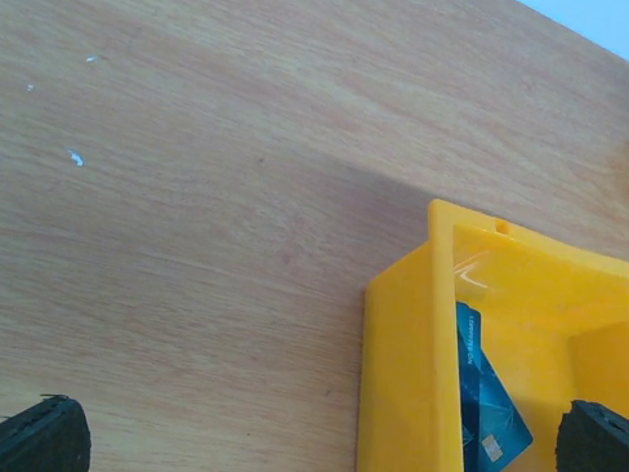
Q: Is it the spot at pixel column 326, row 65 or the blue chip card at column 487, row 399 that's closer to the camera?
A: the blue chip card at column 487, row 399
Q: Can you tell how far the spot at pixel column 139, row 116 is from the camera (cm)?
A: around 26.0 cm
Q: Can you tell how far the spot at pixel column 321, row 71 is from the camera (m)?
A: around 0.327 m
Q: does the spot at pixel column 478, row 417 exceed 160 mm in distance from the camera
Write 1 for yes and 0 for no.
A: 1
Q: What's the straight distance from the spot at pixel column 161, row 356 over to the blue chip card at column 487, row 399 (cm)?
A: around 15.9 cm
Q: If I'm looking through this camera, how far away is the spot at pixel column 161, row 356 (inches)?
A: around 8.5 in
